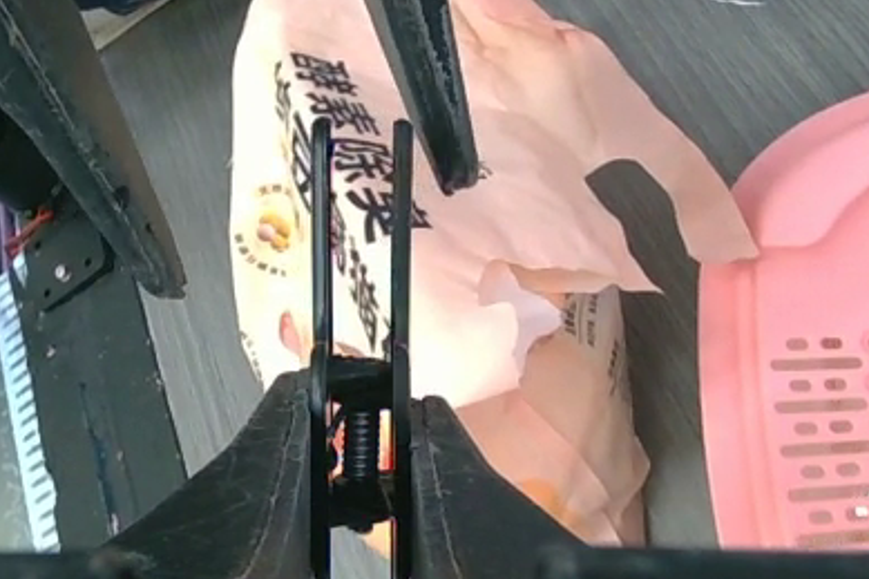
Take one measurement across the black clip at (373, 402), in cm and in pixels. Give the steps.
Actual size ≈ 1.5 cm
Opposite edges: (309, 402), (409, 402)
Apparent size = 409 − 309 = 100 px
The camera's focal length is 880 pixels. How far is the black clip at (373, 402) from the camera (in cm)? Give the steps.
Distance = focal length × actual size / apparent size = 880 × 1.5 / 100 = 13.2 cm
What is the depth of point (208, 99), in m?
0.57
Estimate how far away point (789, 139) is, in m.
0.29
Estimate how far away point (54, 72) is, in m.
0.14
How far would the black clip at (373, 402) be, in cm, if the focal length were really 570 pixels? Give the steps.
Distance = focal length × actual size / apparent size = 570 × 1.5 / 100 = 8.6 cm
